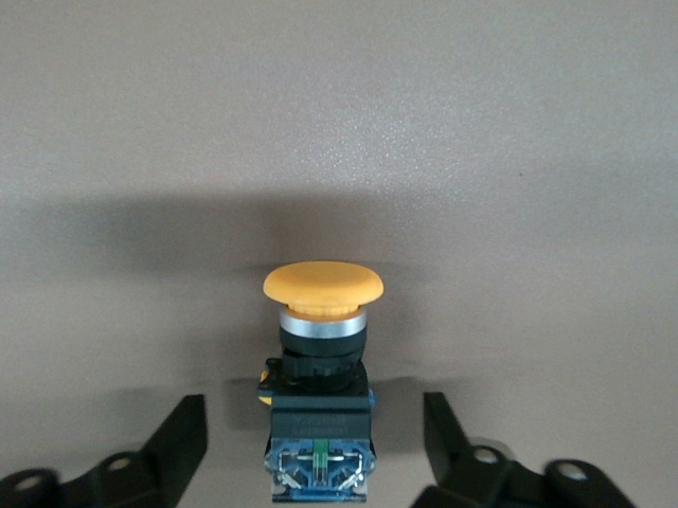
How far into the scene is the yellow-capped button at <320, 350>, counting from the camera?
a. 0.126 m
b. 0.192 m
a.
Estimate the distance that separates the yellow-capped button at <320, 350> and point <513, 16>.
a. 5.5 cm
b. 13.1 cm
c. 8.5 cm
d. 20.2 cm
b.
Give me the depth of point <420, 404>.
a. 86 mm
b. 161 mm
b.
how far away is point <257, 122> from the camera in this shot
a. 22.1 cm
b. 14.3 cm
b.
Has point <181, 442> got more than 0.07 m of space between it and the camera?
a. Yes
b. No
a.
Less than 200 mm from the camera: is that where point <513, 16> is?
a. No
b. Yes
b.
